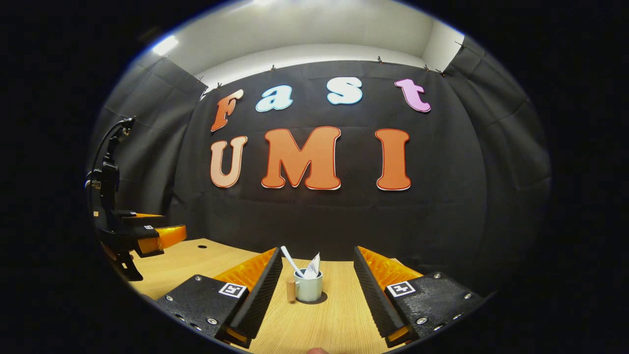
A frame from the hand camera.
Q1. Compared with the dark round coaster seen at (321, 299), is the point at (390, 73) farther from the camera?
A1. yes

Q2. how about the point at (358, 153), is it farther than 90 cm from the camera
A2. no

